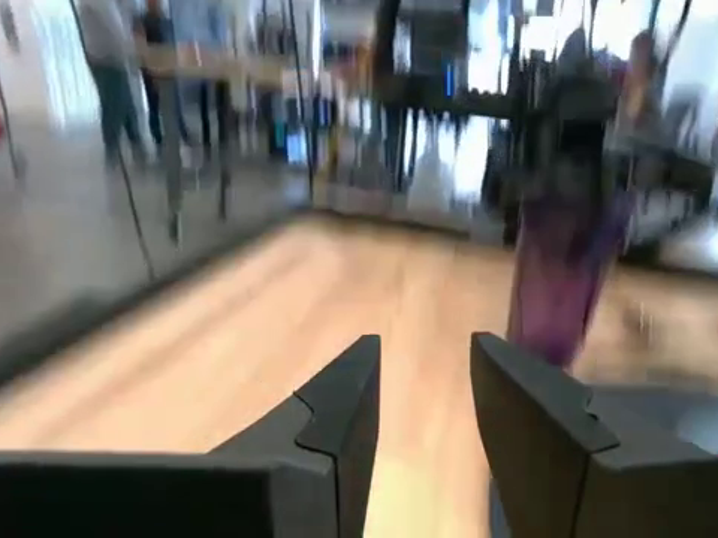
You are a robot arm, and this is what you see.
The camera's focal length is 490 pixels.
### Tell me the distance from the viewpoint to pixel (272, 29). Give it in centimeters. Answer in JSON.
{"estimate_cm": 353.4}

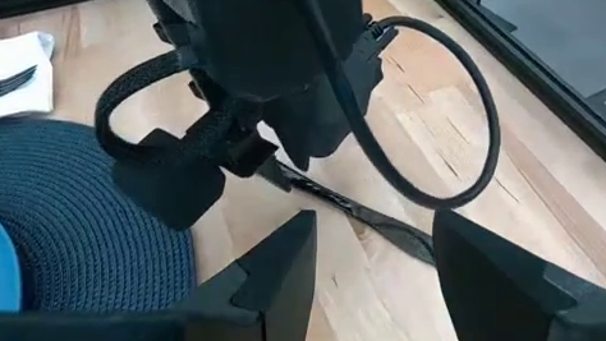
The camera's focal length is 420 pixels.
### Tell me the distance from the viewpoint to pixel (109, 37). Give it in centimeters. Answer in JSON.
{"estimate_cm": 47.8}

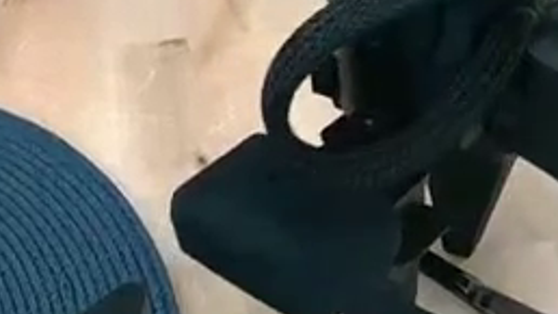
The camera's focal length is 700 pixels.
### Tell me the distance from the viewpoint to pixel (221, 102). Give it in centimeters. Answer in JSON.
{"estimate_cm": 37.0}

